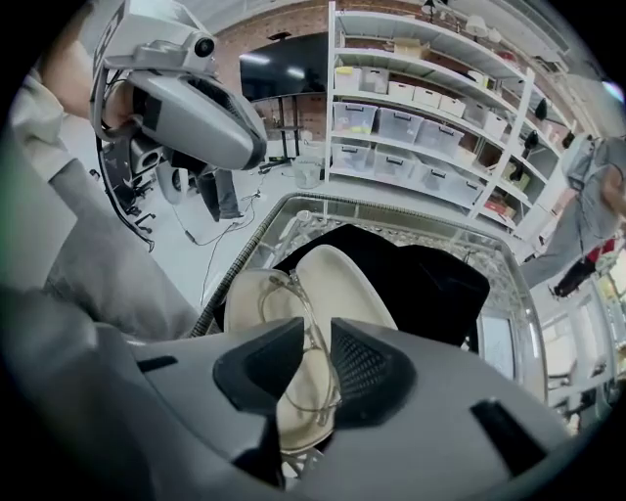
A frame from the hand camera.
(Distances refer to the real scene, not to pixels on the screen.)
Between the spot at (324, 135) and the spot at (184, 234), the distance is 7.3 feet.
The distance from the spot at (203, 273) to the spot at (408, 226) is 4.4 feet.
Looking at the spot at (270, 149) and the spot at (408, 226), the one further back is the spot at (270, 149).
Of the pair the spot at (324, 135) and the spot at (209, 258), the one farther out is the spot at (324, 135).
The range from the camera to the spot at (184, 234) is 4.1 feet.
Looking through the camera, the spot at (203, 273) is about 3.3 feet away.
